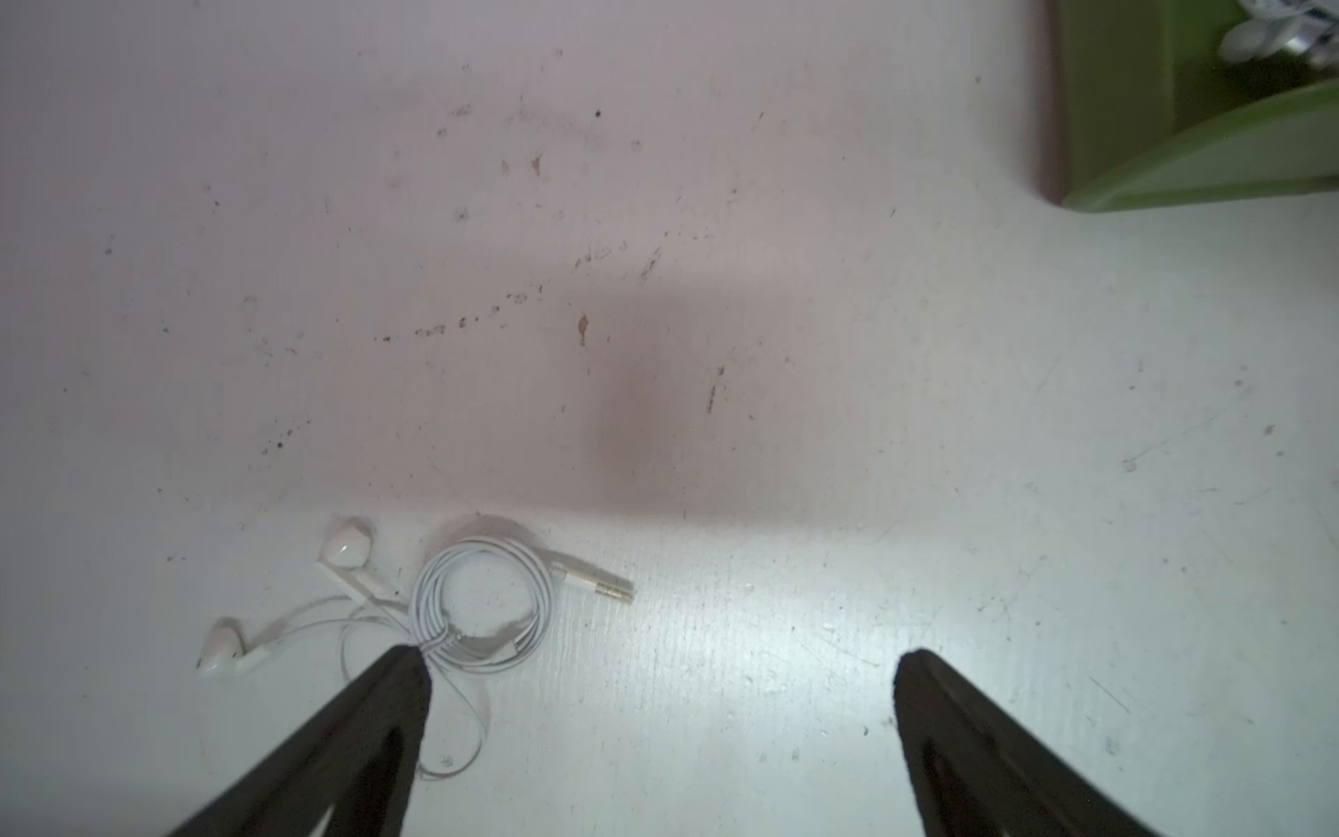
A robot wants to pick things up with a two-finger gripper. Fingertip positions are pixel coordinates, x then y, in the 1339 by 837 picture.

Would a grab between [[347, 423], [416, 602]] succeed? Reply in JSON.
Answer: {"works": false, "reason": "slips"}

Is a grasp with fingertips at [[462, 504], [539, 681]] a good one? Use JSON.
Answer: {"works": true}

